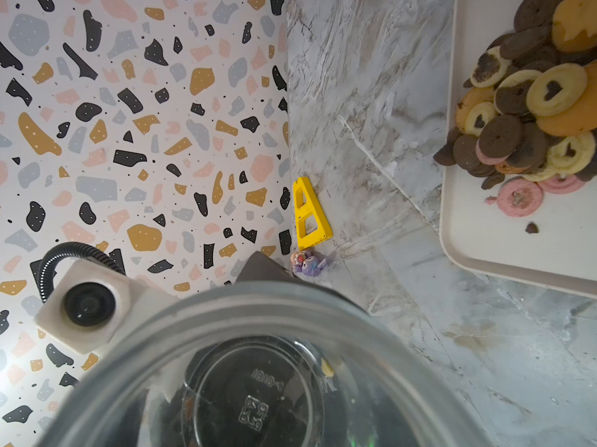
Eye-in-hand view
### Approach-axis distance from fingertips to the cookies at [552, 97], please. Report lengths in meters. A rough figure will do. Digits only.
0.16

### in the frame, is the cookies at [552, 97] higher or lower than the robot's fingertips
higher

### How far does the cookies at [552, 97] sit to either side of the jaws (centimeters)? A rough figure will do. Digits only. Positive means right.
21

